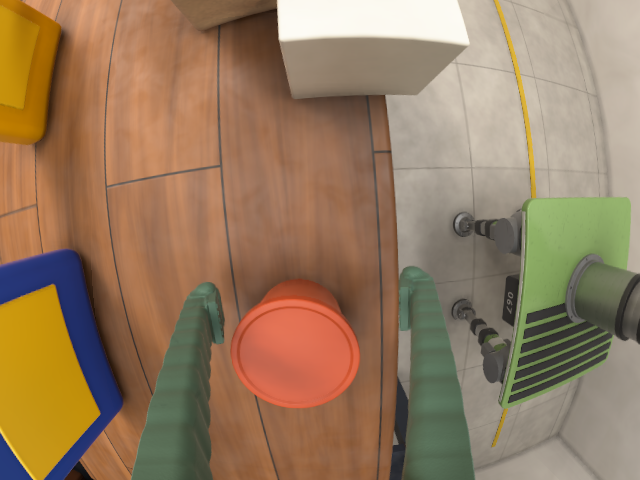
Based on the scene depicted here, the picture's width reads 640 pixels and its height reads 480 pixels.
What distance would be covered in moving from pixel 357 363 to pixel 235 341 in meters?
0.09

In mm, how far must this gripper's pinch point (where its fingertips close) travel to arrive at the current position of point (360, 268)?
65

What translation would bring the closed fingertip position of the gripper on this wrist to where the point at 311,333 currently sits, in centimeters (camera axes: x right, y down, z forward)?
(0.2, 1.7, -3.4)

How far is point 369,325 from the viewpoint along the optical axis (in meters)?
0.28

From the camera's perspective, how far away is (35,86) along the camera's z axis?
197 mm

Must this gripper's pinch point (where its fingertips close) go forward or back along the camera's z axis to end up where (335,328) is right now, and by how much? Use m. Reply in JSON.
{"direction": "back", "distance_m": 0.035}

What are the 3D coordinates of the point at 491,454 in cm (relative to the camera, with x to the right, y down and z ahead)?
(108.2, 135.4, 126.3)

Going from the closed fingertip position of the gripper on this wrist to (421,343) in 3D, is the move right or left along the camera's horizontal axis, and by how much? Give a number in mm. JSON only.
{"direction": "right", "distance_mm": 52}

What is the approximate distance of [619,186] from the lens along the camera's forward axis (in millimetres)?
950

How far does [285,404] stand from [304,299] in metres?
0.09

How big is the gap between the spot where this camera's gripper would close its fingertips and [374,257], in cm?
7.7

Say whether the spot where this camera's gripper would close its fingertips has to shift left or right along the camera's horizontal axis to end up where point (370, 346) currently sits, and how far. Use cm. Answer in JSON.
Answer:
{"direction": "right", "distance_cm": 6.0}

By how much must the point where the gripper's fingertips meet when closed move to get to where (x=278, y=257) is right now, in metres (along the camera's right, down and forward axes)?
(-0.030, -0.031, 0.038)

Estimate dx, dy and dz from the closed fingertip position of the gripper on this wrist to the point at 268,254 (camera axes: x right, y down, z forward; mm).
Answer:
(-39, -34, 37)

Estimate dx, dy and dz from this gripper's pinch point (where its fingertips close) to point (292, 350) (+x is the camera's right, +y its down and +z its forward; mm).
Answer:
(-11, 31, -33)

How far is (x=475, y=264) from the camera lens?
1.08m

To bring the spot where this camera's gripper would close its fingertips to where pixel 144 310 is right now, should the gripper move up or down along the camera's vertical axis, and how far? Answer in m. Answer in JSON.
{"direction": "down", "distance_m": 0.030}

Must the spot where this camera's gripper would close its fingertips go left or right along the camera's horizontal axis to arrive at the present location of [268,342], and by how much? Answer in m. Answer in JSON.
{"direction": "left", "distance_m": 0.028}

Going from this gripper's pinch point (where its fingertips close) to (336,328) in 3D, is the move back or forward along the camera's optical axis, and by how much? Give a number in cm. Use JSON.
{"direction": "back", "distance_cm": 3.5}

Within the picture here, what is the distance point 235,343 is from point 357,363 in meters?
0.09
